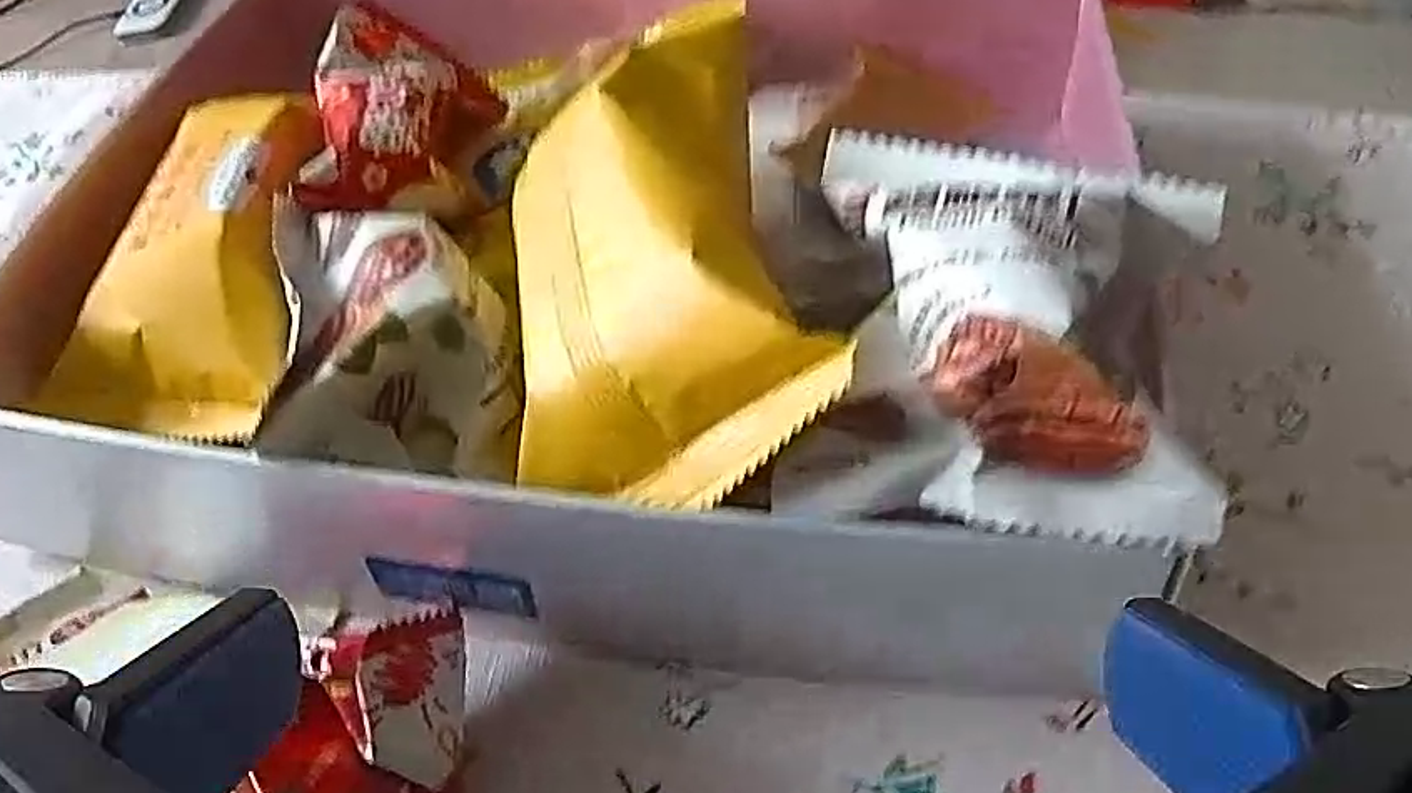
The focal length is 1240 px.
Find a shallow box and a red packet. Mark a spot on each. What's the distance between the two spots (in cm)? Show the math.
Shallow box: pixel (751, 593), depth ≈ 20.5 cm
Red packet: pixel (408, 112), depth ≈ 27.0 cm
Offset across the image ≈ 11.8 cm
Depth offset = 27.0 - 20.5 = 6.5 cm
Total distance = √(offset across the image² + depth offset²) = √(11.8² + 6.5²) = 13.5 cm
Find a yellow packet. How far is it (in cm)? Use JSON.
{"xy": [668, 368], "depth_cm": 20.2}
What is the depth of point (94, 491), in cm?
22.4
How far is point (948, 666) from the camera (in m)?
0.21
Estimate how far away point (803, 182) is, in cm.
25.7
